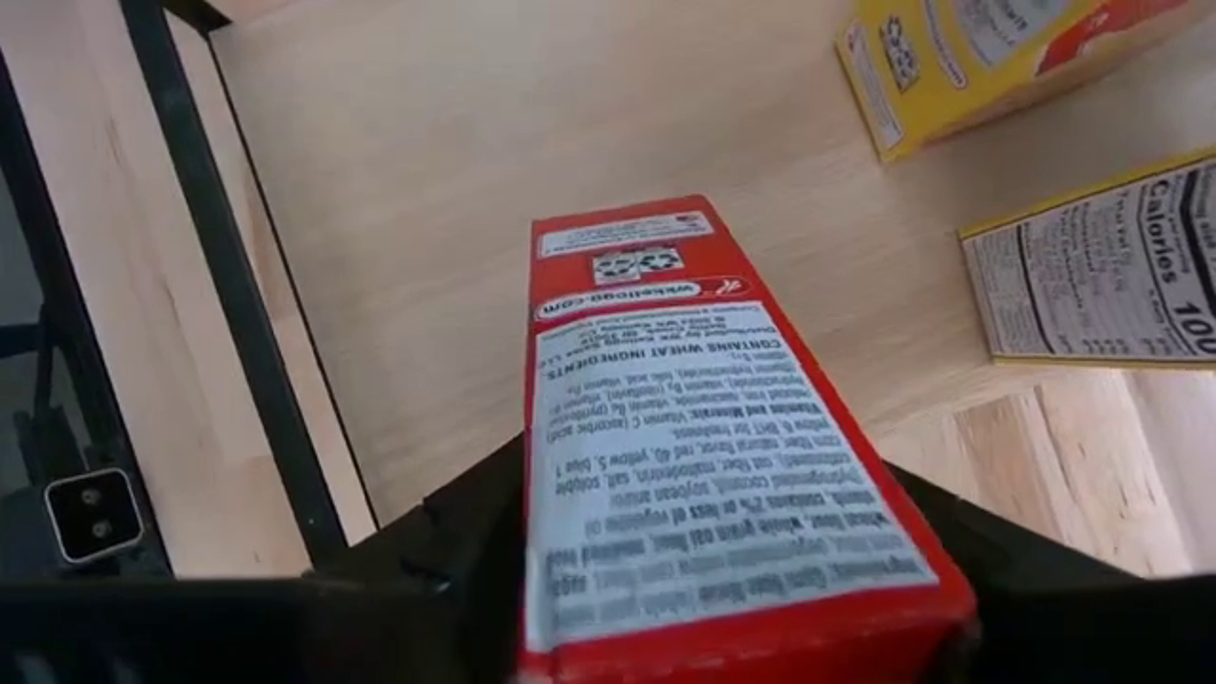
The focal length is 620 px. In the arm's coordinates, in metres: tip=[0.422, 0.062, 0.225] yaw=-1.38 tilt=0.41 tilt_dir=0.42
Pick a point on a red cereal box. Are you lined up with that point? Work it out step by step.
Red cereal box: pixel (702, 418)
Spot straight below the gripper: (679, 447)
Offset right in the picture ≈ 0.003 m
Offset up in the picture ≈ 0.009 m
Picture right, in the arm's axes = (cos(yaw), sin(yaw)) = (cos(-1.38), sin(-1.38)) = (0.190, -0.982)
Picture up, in the arm's axes = (-sin(yaw), cos(yaw)) = (0.982, 0.190)
Move = offset right × picture right + offset up × picture up = 0.003 × (0.190, -0.982) + 0.009 × (0.982, 0.190) = (0.009, -0.001) m
New position = tip + move = (0.422, 0.062) + (0.009, -0.001) = (0.431, 0.061) m
Distance to move = √(0.009² + (-0.001)²) = 0.009 m
Lined up (within 0.02 m)? 0.009 < 0.02, so yes
